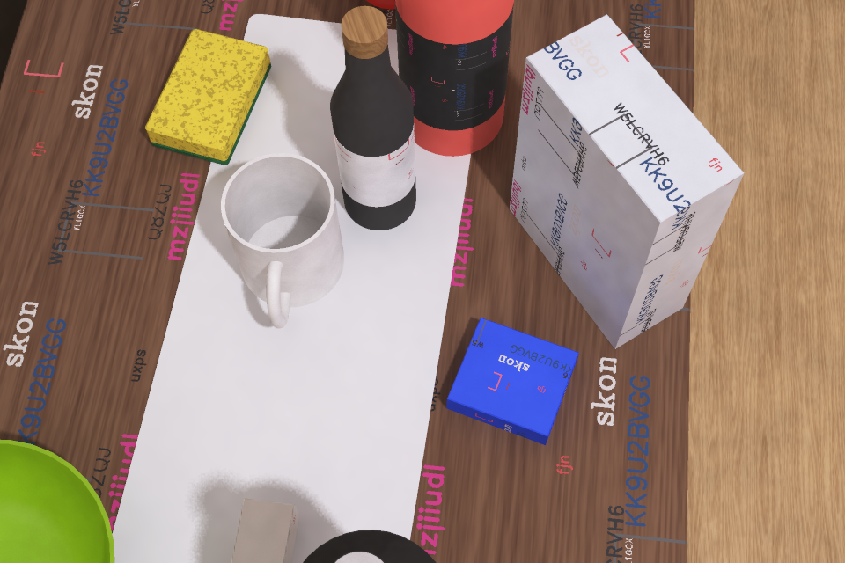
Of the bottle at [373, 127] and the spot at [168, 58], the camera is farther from the spot at [168, 58].
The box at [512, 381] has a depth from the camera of thirty-five inches.
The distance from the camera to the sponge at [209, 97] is thirty-nine inches.
